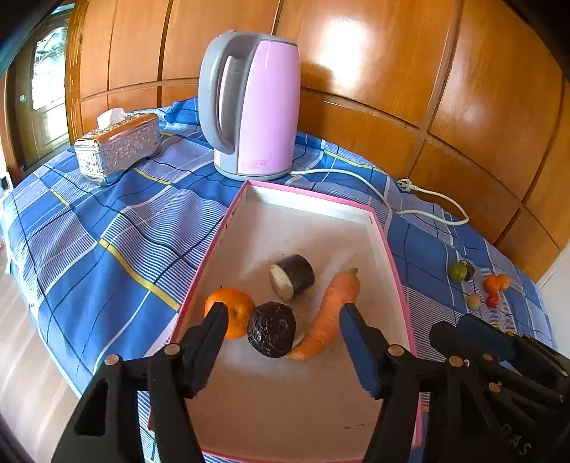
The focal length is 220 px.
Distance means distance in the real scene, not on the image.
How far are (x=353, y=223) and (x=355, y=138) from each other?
0.264m

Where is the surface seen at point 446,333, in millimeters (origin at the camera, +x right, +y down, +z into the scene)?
(99, 51, 98)

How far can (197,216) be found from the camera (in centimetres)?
26.3

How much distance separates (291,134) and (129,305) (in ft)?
1.076

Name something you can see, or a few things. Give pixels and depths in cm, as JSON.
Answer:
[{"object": "blue checked cloth", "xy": [107, 228], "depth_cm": 21.5}, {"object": "pink-rimmed tray", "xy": [384, 248], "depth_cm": 24.0}, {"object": "dark round fruit", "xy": [271, 334], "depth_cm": 14.0}]

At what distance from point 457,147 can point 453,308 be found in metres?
0.375

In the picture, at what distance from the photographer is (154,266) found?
0.193 metres

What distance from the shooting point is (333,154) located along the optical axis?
45.6 cm

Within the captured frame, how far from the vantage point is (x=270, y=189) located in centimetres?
29.5

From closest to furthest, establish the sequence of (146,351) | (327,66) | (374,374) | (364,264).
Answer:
(374,374) < (146,351) < (364,264) < (327,66)

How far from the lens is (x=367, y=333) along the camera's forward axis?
86 millimetres

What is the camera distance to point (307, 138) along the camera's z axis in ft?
1.478

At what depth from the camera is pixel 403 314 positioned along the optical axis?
0.176m

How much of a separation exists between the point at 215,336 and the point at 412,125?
53.3 centimetres

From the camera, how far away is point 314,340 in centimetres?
15.7

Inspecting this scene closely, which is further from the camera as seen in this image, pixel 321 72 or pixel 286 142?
pixel 321 72

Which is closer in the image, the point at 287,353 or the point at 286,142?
the point at 287,353

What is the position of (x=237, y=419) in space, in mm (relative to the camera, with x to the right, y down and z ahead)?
(-32, 120, 117)
